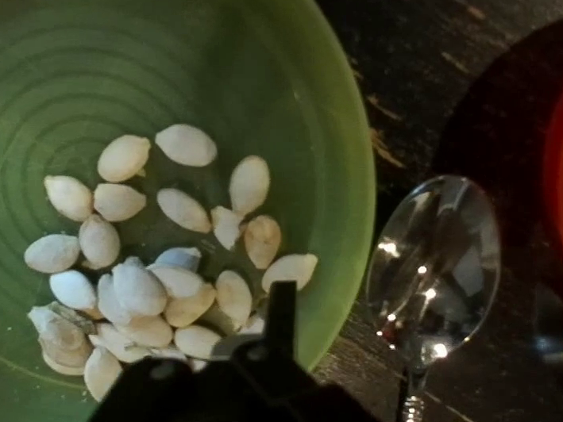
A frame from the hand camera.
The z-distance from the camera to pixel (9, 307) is 21 centimetres.
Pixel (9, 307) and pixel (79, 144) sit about 6 centimetres from each other.
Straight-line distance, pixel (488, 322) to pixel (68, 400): 15 centimetres.
